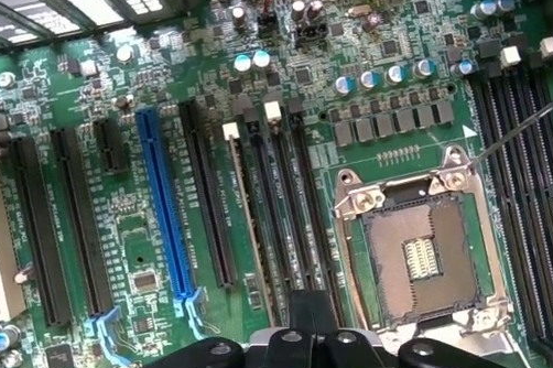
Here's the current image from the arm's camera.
Q1. If this photo were printed as a transparency, would the open socket appear on the left or right when viewed face-up?
A1. right

Q2. A point further along the ray from the white latch past the open socket lies on which side of the open socket, right or left?
A2. right

